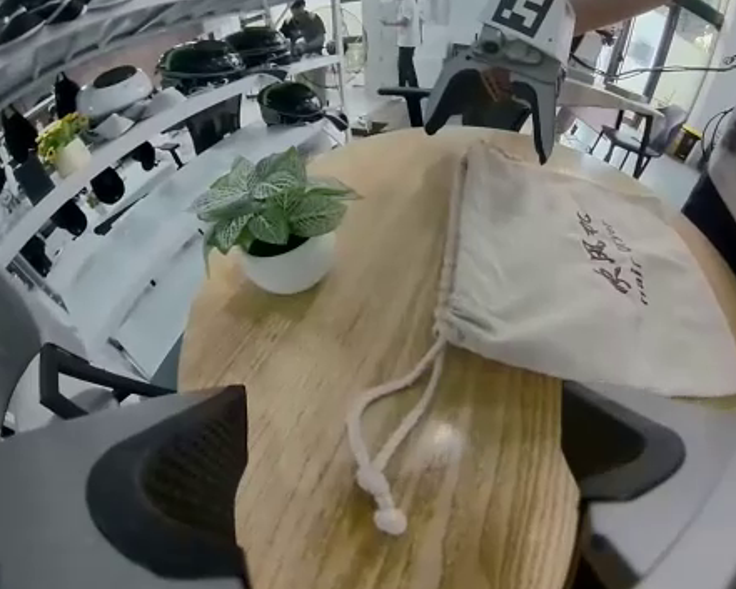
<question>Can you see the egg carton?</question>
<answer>No.</answer>
<question>What's the camera depth reading for the white pot at (284, 269), in m?</question>
<answer>About 0.143 metres.</answer>
